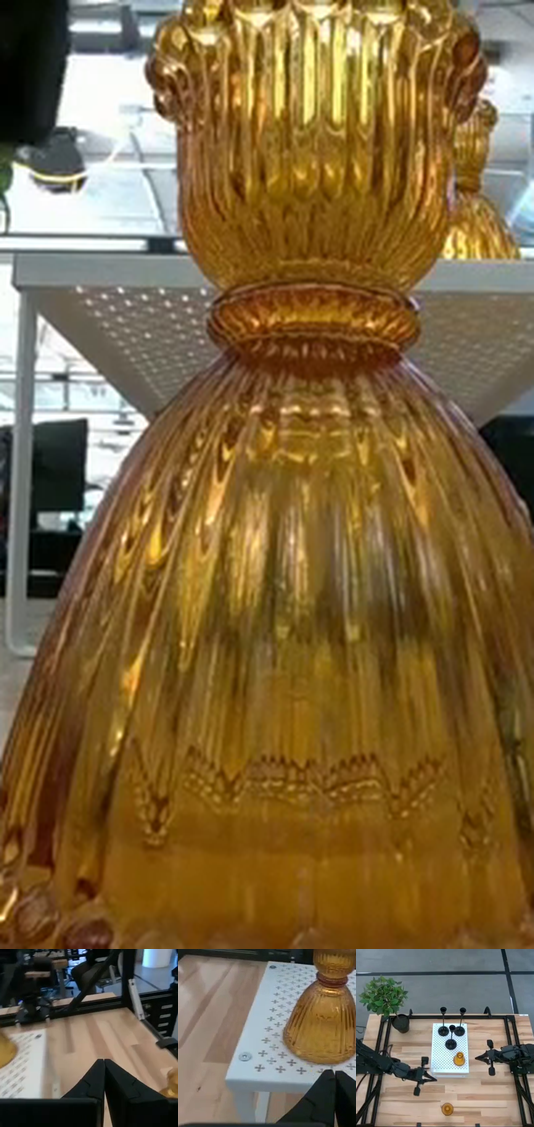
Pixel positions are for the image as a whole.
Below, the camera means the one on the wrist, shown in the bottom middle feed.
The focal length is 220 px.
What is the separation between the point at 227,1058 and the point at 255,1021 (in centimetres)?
16.5

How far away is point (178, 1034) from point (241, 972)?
26.1 centimetres

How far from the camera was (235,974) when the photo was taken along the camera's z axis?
1.912ft

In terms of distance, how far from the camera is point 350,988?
0.26 meters

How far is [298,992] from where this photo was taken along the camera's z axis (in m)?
0.26

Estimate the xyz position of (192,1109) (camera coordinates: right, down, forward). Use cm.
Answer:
(-9.1, 9.0, 29.9)

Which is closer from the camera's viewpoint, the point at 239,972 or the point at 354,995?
the point at 354,995

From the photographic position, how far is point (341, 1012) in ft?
0.52

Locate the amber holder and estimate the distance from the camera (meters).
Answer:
(323,1013), 0.160 meters

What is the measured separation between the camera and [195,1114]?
293mm

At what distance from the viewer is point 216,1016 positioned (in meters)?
0.45

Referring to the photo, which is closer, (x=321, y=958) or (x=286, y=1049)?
(x=321, y=958)

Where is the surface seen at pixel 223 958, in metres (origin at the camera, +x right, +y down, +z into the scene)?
(-0.118, -0.226, 0.661)

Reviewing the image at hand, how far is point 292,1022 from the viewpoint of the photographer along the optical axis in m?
0.18

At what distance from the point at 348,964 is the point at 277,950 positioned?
558 millimetres

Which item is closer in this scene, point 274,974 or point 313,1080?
point 313,1080

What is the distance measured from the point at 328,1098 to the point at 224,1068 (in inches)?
11.45

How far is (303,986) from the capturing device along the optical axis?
26.7 cm
